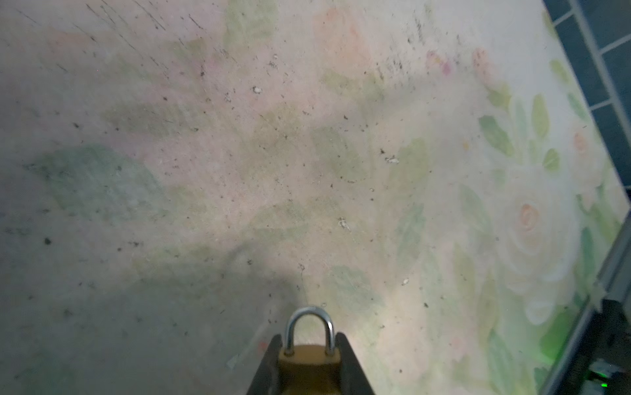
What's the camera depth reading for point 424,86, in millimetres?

179

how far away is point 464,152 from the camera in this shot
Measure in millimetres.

187

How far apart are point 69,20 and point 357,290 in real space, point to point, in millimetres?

192

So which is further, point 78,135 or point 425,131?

point 425,131

